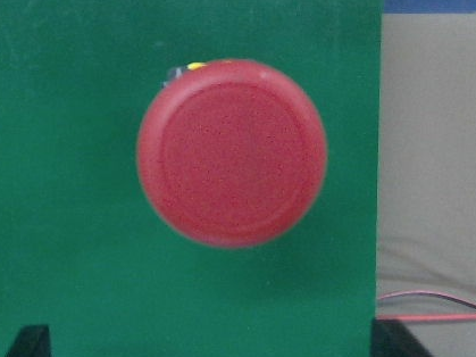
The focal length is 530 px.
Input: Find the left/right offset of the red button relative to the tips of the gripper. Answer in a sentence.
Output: Measured left/right from the fingertips, the red button sits 7mm right.
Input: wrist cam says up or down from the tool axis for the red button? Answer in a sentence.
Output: To aim directly at the red button, the end effector must shift, in its own camera frame, up.
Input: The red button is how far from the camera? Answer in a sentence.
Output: Seen from the camera, the red button lies at a depth of 152mm.
